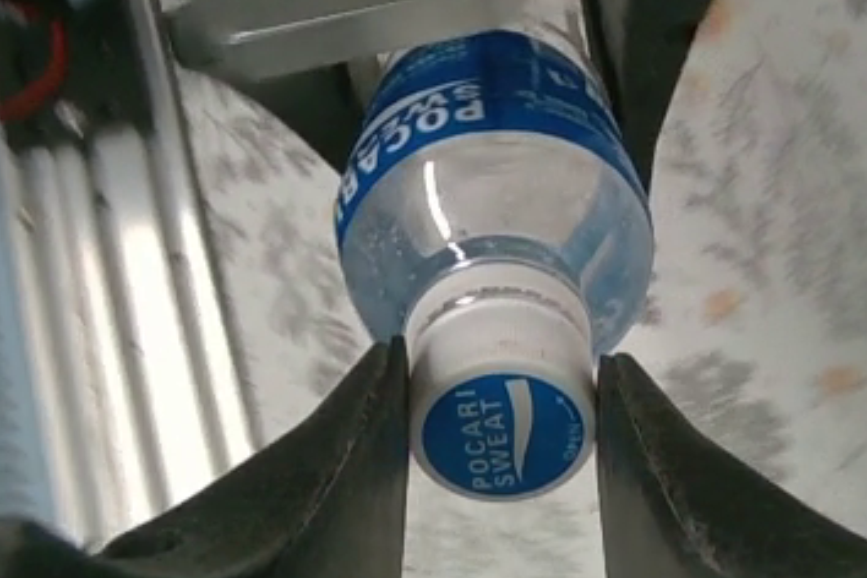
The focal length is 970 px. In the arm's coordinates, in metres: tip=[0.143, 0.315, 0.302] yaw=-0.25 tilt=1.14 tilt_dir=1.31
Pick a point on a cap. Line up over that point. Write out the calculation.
Cap: pixel (500, 407)
Going straight down, the gripper lands at: (507, 367)
Offset right in the image: about 0.000 m
Offset up in the image: about -0.006 m
Image right, in the arm's axes = (cos(yaw), sin(yaw)) = (cos(-0.25), sin(-0.25)) = (0.969, -0.247)
Image up, in the arm's axes = (-sin(yaw), cos(yaw)) = (0.247, 0.969)
Move = offset right * image right + offset up * image up = 0.000 * (0.969, -0.247) + (-0.006) * (0.247, 0.969) = (-0.001, -0.006) m
New position = tip + move = (0.143, 0.315) + (-0.001, -0.006) = (0.142, 0.309) m
Distance to move = sqrt((-0.001)^2 + (-0.006)^2) = 0.006 m
Lined up already (within 0.02 m)? 0.006 < 0.02, so yes
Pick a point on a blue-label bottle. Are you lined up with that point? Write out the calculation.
Blue-label bottle: pixel (493, 187)
Going straight down, the gripper lands at: (507, 367)
Offset right in the image: about -0.003 m
Offset up in the image: about 0.034 m
Image right, in the arm's axes = (cos(yaw), sin(yaw)) = (cos(-0.25), sin(-0.25)) = (0.969, -0.247)
Image up, in the arm's axes = (-sin(yaw), cos(yaw)) = (0.247, 0.969)
Move = offset right * image right + offset up * image up = -0.003 * (0.969, -0.247) + 0.034 * (0.247, 0.969) = (0.005, 0.034) m
New position = tip + move = (0.143, 0.315) + (0.005, 0.034) = (0.148, 0.349) m
Distance to move = sqrt(0.005^2 + 0.034^2) = 0.034 m
Lined up (within 0.02 m)? 0.034 >= 0.02, so no
